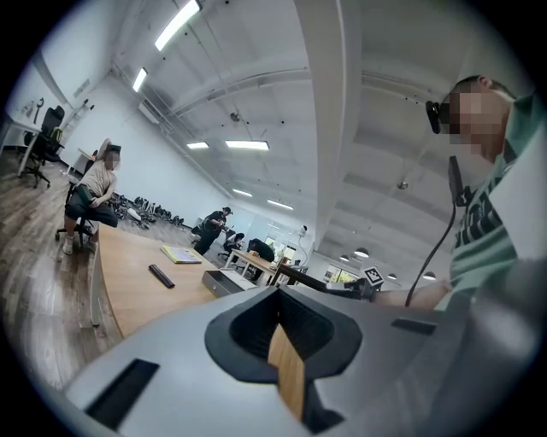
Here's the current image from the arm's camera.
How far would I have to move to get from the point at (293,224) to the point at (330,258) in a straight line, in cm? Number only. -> 233.5
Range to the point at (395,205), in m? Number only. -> 3.012
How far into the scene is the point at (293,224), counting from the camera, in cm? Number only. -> 595.5
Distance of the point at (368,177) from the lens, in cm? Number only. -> 282.9
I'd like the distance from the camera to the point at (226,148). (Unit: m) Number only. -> 4.432
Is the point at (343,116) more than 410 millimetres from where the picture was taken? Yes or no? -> Yes
